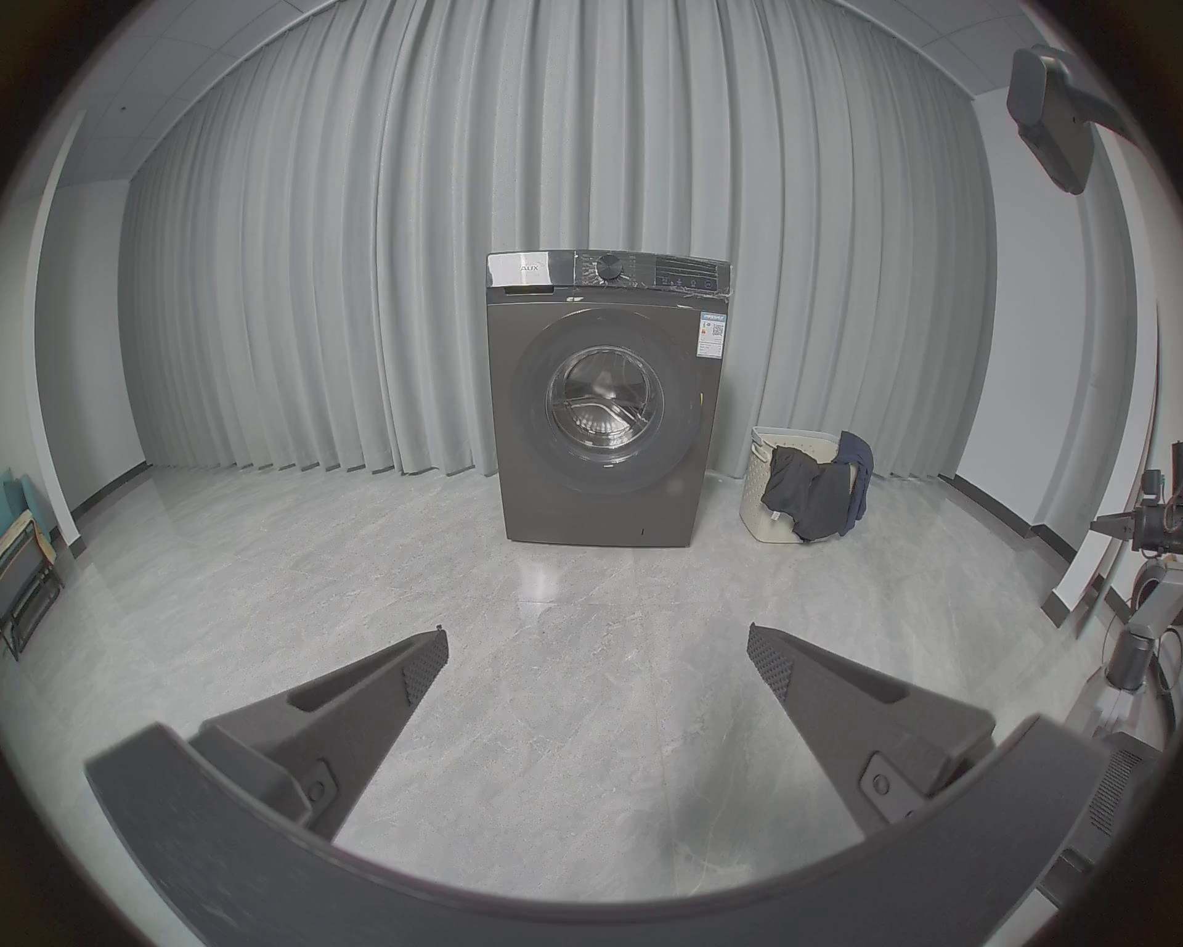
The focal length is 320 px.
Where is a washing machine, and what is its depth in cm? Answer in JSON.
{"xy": [605, 343], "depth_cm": 74.8}
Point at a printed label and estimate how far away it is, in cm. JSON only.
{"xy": [712, 323], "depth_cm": 71.2}
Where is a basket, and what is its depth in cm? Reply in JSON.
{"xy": [770, 528], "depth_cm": 100.9}
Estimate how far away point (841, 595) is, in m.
0.791
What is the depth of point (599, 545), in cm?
101.0
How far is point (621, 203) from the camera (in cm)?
97.2
